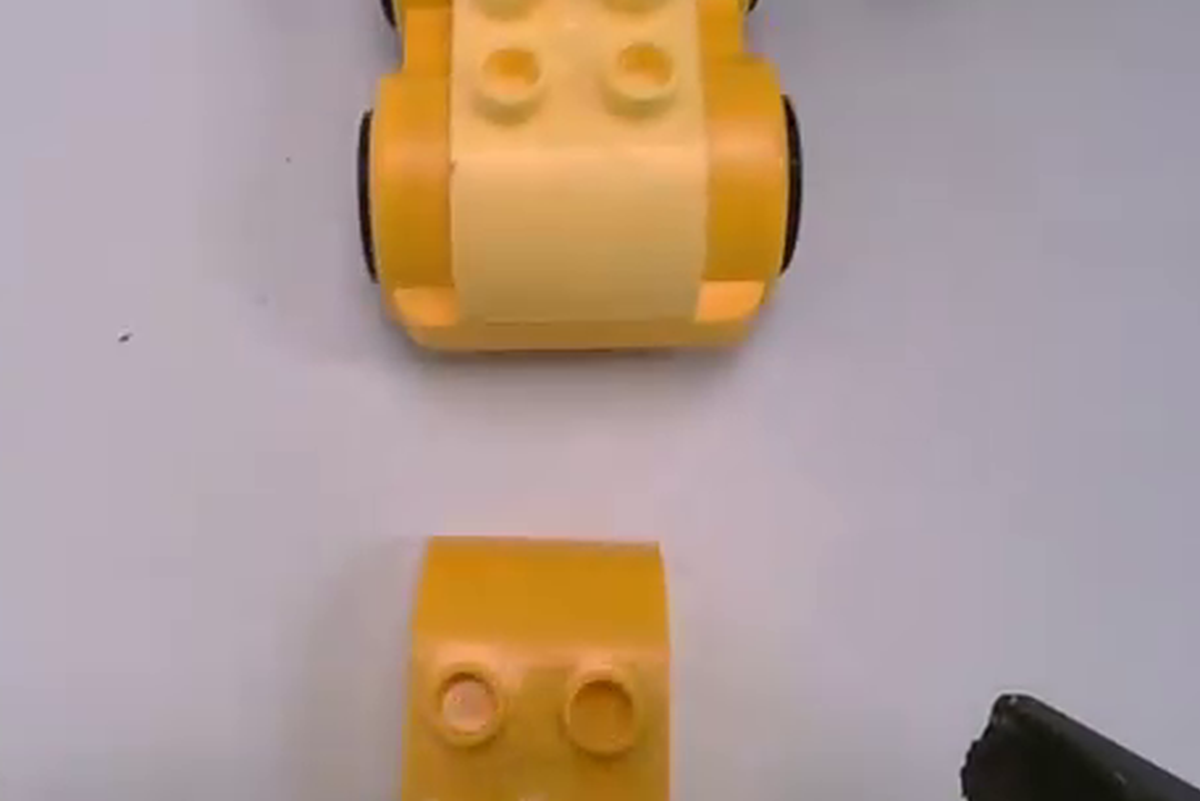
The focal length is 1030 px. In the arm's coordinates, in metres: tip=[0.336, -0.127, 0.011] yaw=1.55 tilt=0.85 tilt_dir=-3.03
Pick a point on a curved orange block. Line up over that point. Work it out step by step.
Curved orange block: at (536, 765)
Going straight down, the gripper lands at: (505, 757)
Offset right in the image ≈ 0.004 m
Offset up in the image ≈ 0.000 m
Image right, in the arm's axes = (cos(yaw), sin(yaw)) = (cos(1.55), sin(1.55)) = (0.021, 1.000)
Image up, in the arm's axes = (-sin(yaw), cos(yaw)) = (-1.000, 0.021)
Move = offset right × image right + offset up × image up = 0.004 × (0.021, 1.000) + 0.000 × (-1.000, 0.021) = (0.000, 0.004) m
New position = tip + move = (0.336, -0.127) + (0.000, 0.004) = (0.336, -0.123) m
Length of the move = √(0.000² + 0.004²) = 0.004 m
Already lined up (within 0.02 m)? 0.004 < 0.02, so yes
